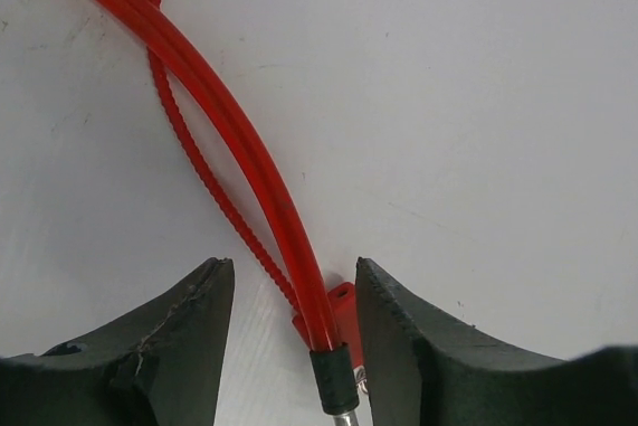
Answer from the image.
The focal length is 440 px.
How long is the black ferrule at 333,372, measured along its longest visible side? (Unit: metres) 0.026 metres
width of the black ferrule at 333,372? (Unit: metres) 0.015 metres
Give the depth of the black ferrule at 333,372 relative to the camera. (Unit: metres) 0.176 metres
